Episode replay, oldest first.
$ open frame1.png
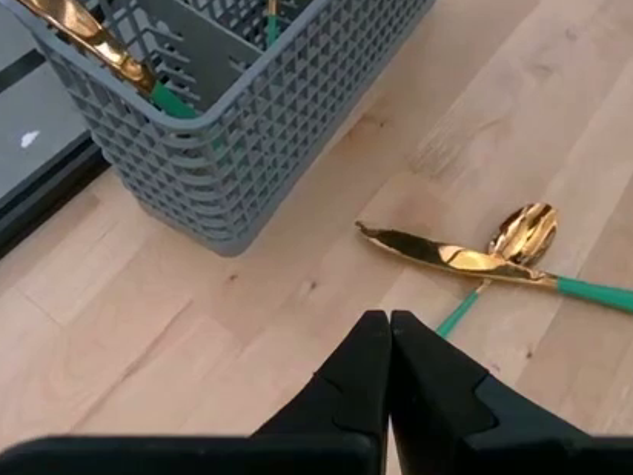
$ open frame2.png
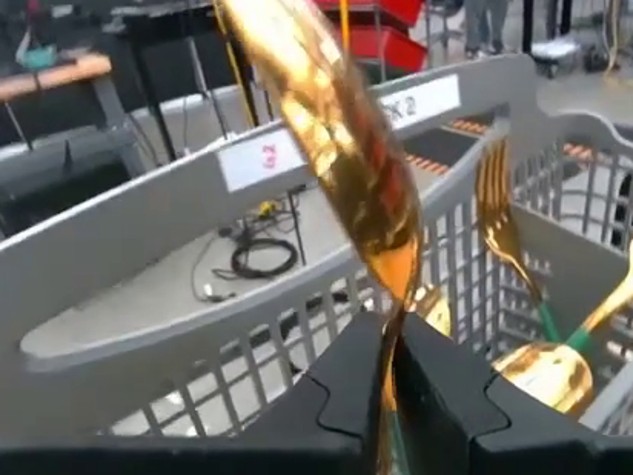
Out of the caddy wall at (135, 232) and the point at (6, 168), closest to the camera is the caddy wall at (135, 232).
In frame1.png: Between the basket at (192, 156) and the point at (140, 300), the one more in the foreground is the basket at (192, 156).
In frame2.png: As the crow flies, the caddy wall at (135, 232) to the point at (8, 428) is 2.2in.
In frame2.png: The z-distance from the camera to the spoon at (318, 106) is 3.1in.
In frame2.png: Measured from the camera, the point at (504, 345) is 10.0in away.
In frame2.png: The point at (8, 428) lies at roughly 5.0in from the camera.
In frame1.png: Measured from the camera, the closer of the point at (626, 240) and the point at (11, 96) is the point at (626, 240).
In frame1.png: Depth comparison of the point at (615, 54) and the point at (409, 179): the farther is the point at (615, 54).
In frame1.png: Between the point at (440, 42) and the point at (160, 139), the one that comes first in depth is the point at (160, 139).
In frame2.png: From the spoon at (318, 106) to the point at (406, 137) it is 4.4in.
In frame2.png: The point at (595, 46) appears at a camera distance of 132.0in.
